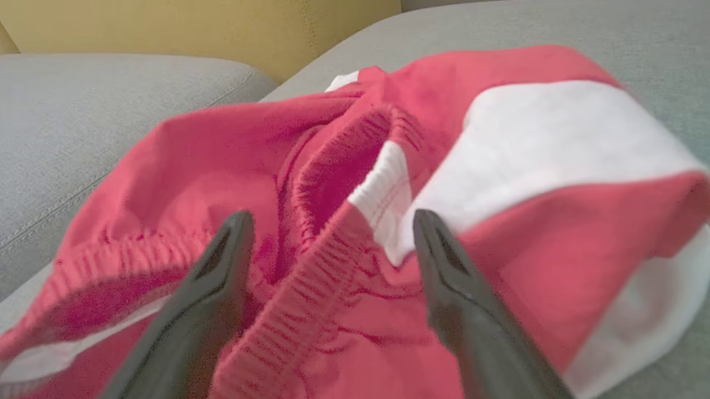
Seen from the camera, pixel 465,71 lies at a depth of 13.7 cm.
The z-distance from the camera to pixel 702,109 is 22.3 cm.
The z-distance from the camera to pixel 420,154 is 12.6 cm.
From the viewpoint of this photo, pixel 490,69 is 13.2 cm away.
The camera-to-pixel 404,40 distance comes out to 41.2 cm.
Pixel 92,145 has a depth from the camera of 41.6 cm.
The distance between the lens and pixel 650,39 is 30.2 cm.
